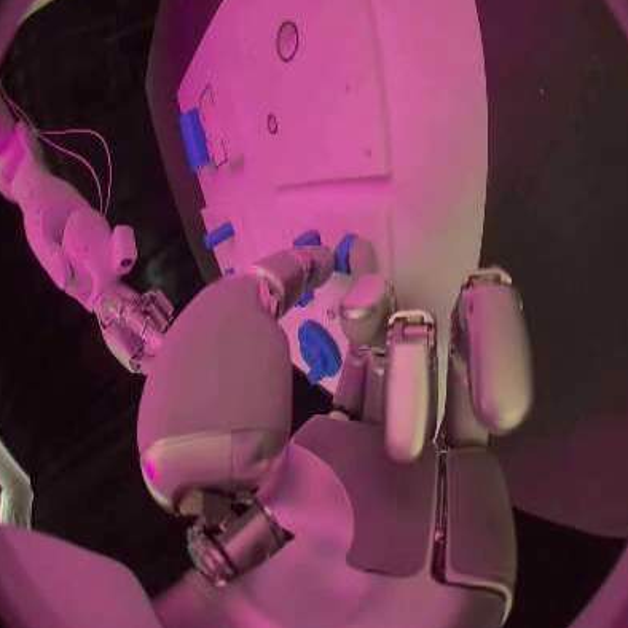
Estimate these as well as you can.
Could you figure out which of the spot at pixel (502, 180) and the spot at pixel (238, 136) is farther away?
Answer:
The spot at pixel (238, 136)
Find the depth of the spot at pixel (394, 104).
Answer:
8.6 centimeters
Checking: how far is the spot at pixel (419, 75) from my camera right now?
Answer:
7.0 centimeters
